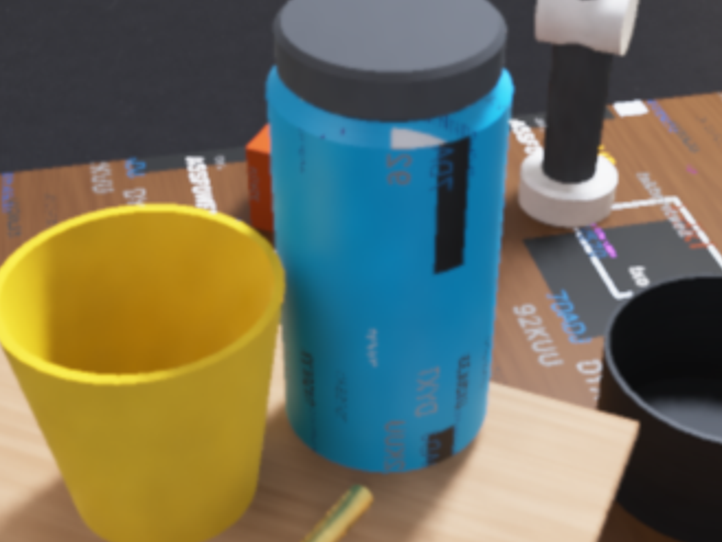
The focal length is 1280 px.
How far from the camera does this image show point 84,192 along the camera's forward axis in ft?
3.698

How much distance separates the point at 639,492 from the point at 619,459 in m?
0.399

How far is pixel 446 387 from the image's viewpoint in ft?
1.295

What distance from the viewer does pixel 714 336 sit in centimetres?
89.9

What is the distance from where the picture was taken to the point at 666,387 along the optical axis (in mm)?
913

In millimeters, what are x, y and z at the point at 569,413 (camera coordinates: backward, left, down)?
(-440, -72, 50)

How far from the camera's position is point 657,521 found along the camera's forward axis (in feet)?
2.635

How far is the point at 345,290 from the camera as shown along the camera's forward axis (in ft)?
1.209

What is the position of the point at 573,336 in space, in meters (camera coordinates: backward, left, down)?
(-0.966, -0.162, 0.050)

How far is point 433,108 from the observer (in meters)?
0.335

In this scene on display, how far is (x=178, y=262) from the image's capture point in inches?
15.98

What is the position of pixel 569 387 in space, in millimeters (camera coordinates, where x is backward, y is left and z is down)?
(-920, -151, 84)

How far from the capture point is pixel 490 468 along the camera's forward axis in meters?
0.419

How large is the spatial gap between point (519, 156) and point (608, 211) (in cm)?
12.0
